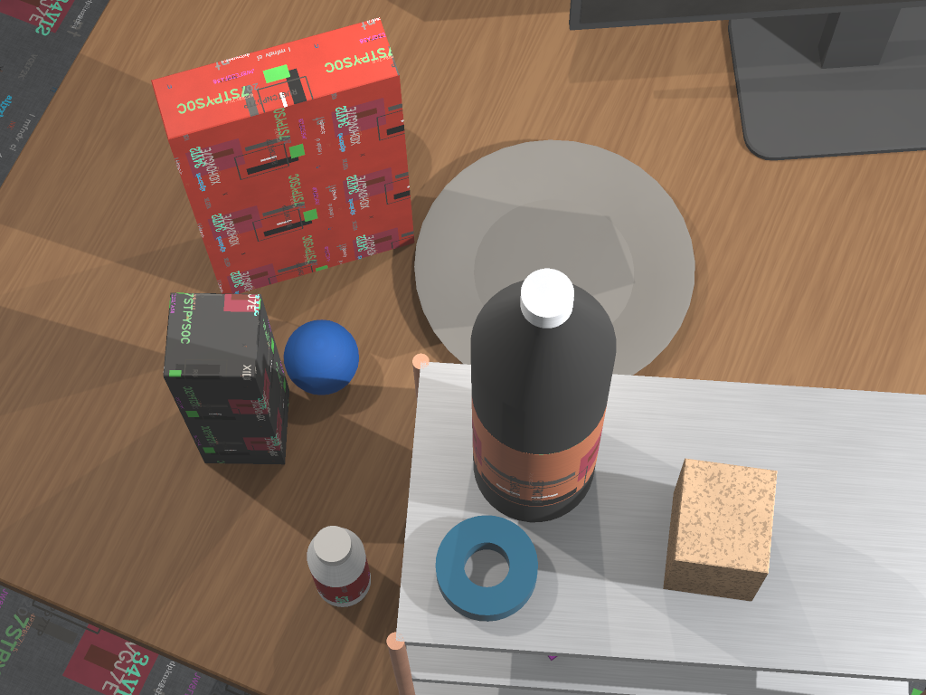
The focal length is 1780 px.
Q1. what is distance of the box seen at (227,377) to the camera
Measure in m. Just the number.
A1. 1.37

Q2. Which one is closer to the lens, the point at (818,80) or the bottle seen at (339,566), in this image?
A2. bottle seen at (339,566)

Q3. Measure the straight-line distance from the point at (490,287) to the bottle seen at (339,566). Measure in m. Just the number.
A3. 0.33

Q4. I'm wondering how far the box seen at (227,377) is from the point at (818,80). Measure in m. Just the number.
A4. 0.68

Q5. So how far away from us is the plate seen at (563,230) in this picture (m)? Just the number.
A5. 1.65

Q6. Find the depth of the point at (340,173). Measure in m. Just the number.
A6. 1.48

